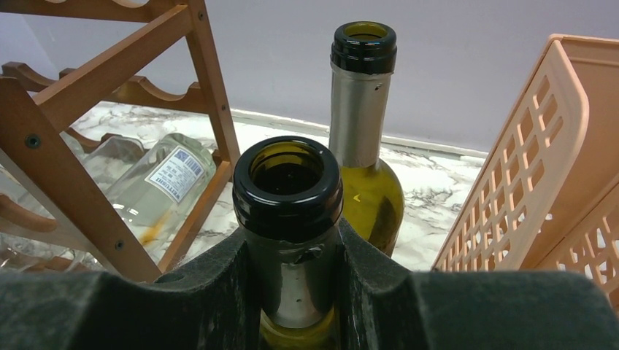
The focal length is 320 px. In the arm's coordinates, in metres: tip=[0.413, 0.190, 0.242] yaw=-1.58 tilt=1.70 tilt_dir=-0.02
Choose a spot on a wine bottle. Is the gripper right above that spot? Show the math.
Wine bottle: at (287, 182)
Where the gripper would land: below the image
Gap right in the image ≈ -0.001 m
Gap up in the image ≈ -0.032 m, after correcting for the viewing angle (in raw pixels, the point is above the landing spot)
Image right, in the arm's axes = (cos(yaw), sin(yaw)) = (cos(-1.58), sin(-1.58)) = (-0.009, -1.000)
Image up, in the arm's axes = (-sin(yaw), cos(yaw)) = (1.000, -0.009)
Move = gap right × image right + gap up × image up = -0.001 × (-0.009, -1.000) + (-0.032) × (1.000, -0.009) = (-0.032, 0.001) m
New position = tip + move = (0.413, 0.190) + (-0.032, 0.001) = (0.381, 0.191) m
Length of the move = √((-0.032)² + 0.001²) = 0.032 m
Lined up (within 0.02 m)? 0.032 ≥ 0.02, so no
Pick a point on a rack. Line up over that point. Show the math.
Rack: at (87, 229)
Where the gripper would land: below the image
Gap right in the image ≈ -0.160 m
Gap up in the image ≈ 0.046 m
Image right, in the arm's axes = (cos(yaw), sin(yaw)) = (cos(-1.58), sin(-1.58)) = (-0.009, -1.000)
Image up, in the arm's axes = (-sin(yaw), cos(yaw)) = (1.000, -0.009)
Move = gap right × image right + gap up × image up = -0.160 × (-0.009, -1.000) + 0.046 × (1.000, -0.009) = (0.047, 0.160) m
New position = tip + move = (0.413, 0.190) + (0.047, 0.160) = (0.460, 0.350) m
Length of the move = √(0.047² + 0.160²) = 0.167 m
Lined up before moving (within 0.02 m)? 0.167 ≥ 0.02, so no
